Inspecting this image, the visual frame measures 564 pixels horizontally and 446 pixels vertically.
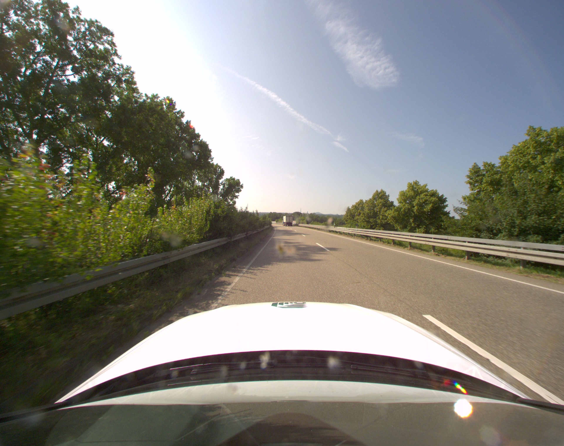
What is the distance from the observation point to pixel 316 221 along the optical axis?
245 ft

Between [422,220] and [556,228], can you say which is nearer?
[556,228]

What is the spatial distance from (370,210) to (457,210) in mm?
32947

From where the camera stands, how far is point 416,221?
27.5 m

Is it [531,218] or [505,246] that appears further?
[505,246]

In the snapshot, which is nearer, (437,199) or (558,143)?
(558,143)

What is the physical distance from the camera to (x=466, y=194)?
55.9 feet

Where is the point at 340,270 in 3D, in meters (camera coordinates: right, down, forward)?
(1.68, 1.50, 6.53)

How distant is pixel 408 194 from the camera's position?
29047 mm

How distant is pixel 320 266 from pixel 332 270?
69 cm

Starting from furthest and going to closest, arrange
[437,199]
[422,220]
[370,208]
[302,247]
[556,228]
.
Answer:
[370,208] > [422,220] > [437,199] > [302,247] > [556,228]

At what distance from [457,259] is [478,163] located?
41.7 feet

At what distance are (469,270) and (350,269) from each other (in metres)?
3.62

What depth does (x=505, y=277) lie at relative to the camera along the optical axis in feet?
18.6

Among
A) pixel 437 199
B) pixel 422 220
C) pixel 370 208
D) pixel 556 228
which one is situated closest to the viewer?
pixel 556 228

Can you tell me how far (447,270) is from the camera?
21.4ft

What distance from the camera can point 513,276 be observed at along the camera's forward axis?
5.82m

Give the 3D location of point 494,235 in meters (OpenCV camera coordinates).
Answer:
(9.38, 0.59, 9.49)

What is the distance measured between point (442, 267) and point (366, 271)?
8.90 feet

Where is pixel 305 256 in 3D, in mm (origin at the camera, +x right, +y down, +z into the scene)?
(866, 1526, 9286)

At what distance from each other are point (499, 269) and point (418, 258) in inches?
92.2

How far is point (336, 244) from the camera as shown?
47.3 ft

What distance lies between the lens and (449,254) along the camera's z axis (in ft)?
32.8
